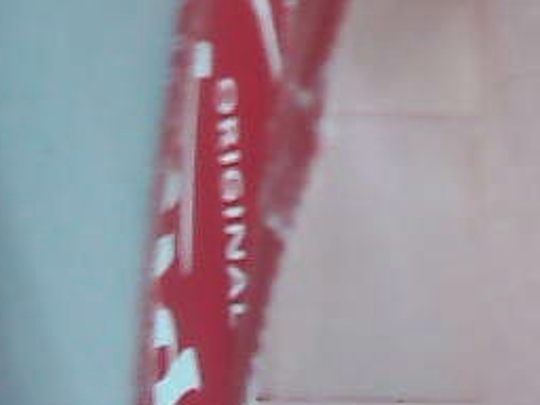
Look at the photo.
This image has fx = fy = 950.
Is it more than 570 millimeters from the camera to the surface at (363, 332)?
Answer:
Nope
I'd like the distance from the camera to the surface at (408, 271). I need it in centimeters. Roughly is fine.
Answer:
30 centimeters from the camera.
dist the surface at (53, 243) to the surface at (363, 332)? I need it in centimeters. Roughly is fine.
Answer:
Looks like 11 centimeters.
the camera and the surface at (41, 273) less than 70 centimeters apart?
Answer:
Yep
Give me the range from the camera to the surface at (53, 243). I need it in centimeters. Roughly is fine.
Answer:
33 centimeters or so.
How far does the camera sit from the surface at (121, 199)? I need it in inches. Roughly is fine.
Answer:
13 inches.
